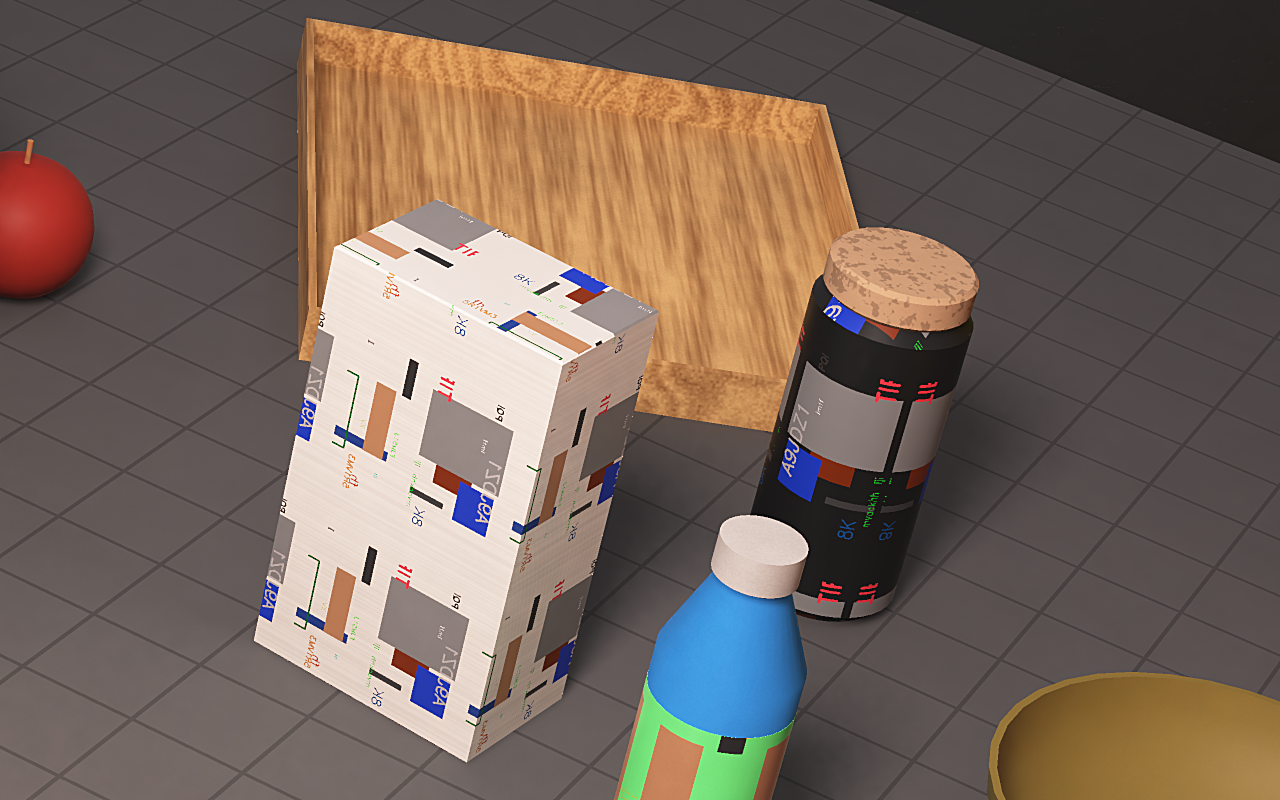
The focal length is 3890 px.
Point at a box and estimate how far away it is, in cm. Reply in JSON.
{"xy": [452, 475], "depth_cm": 136.1}
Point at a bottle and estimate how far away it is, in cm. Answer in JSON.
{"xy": [724, 675], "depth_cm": 127.9}
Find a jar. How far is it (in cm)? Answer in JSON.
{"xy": [866, 413], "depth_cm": 148.7}
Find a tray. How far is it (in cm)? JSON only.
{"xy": [585, 193], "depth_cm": 181.7}
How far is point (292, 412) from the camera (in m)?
1.589
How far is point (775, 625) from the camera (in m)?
1.280
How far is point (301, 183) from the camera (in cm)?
174.9
